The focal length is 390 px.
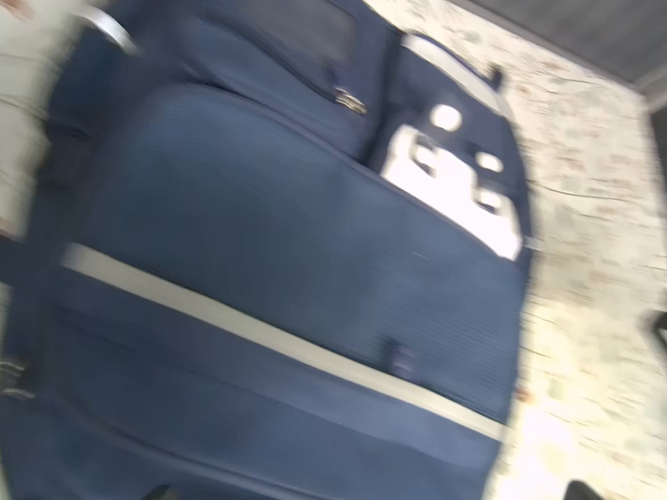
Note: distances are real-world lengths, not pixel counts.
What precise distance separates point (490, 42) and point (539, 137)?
13.2cm

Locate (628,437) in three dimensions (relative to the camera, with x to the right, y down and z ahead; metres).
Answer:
(0.355, 0.210, 0.418)

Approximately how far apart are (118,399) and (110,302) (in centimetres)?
3.9

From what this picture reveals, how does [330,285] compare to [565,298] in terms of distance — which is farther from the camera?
[565,298]

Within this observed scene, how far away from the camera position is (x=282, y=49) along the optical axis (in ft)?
0.871

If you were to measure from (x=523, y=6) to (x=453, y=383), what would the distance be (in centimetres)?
55.9

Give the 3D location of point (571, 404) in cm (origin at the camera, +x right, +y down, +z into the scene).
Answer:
(26.6, 16.2, 39.8)

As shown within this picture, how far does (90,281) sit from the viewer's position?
0.176 metres

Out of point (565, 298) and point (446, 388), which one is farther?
point (565, 298)

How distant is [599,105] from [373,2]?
0.395m

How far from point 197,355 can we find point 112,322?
37 mm

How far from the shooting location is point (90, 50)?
254 millimetres

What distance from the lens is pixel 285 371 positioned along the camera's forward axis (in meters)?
0.189

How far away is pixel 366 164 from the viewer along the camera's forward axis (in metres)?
0.258

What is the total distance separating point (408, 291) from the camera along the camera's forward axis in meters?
0.220

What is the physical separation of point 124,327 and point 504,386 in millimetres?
211

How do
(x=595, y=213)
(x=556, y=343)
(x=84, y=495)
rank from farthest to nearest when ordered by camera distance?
(x=595, y=213), (x=556, y=343), (x=84, y=495)

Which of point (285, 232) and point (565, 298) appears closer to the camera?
point (285, 232)

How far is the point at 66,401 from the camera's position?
16.7 centimetres

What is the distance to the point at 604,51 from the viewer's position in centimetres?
62.1

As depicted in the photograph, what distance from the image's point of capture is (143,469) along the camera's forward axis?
0.168 meters

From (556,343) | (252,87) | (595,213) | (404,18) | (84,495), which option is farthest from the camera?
(595,213)

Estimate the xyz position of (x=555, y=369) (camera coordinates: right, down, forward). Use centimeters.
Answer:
(24.8, 12.5, 40.3)
